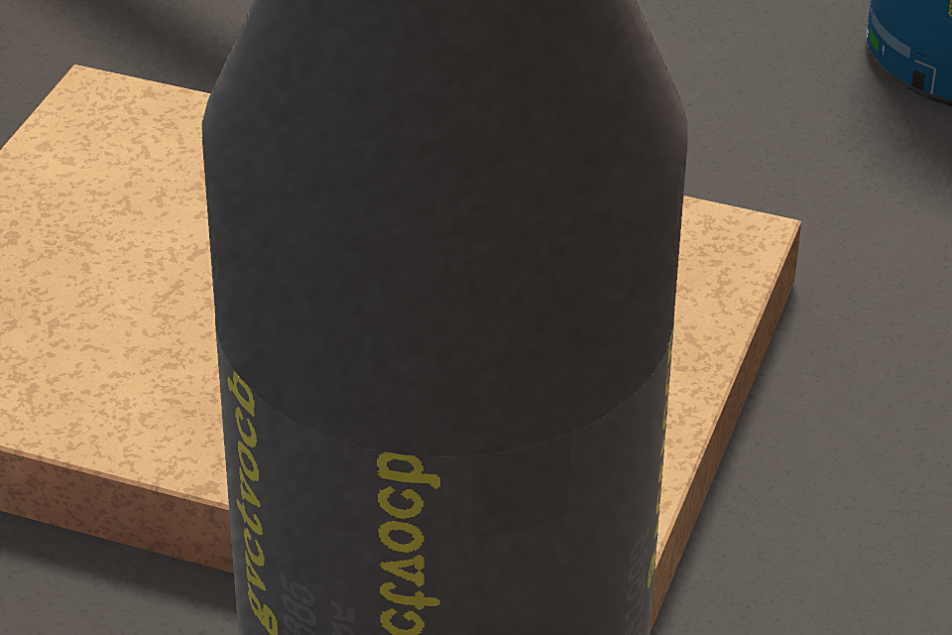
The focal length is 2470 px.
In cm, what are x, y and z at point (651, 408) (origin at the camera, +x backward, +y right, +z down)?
(-40.1, 2.8, 1.5)

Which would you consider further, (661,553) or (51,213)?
(51,213)

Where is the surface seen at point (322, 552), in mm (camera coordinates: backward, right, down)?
(-401, -25, 38)

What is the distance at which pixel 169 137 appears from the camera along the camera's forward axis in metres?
0.67

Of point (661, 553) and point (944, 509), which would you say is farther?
point (944, 509)

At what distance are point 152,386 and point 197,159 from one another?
9.2 cm

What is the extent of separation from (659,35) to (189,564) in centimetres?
25.6

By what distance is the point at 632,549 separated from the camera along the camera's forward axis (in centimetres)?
41.7

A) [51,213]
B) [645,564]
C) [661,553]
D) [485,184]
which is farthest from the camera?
[51,213]

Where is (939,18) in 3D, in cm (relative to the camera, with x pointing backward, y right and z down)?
(-69.9, 13.1, -8.5)

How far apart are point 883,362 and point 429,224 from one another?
29.7cm

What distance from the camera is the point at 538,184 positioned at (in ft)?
1.17

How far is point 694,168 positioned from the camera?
69.4 cm

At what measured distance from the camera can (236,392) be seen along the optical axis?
39.8cm

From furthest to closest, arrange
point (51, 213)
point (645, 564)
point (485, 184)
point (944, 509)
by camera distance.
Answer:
point (51, 213)
point (944, 509)
point (645, 564)
point (485, 184)

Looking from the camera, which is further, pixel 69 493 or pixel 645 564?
pixel 69 493

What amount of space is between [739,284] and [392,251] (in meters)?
0.27

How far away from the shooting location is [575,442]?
15.22 inches

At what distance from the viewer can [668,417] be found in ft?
1.90

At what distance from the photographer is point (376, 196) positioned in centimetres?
35.6

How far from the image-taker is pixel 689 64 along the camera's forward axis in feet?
2.41

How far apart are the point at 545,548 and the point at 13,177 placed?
29.5 centimetres

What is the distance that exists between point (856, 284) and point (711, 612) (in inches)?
5.07
